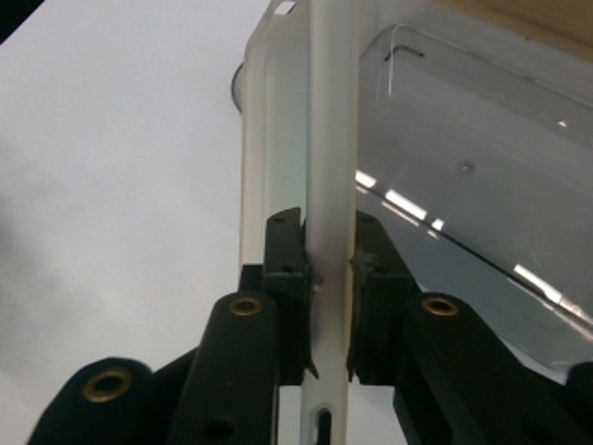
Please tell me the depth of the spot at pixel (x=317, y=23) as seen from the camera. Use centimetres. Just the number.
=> 7.5
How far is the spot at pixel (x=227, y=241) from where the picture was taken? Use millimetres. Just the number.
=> 277
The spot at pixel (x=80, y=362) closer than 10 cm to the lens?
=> No
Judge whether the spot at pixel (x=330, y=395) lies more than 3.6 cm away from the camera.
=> Yes
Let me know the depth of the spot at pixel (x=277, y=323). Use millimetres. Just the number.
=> 68
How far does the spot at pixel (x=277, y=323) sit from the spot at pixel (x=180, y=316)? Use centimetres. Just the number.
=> 21.5
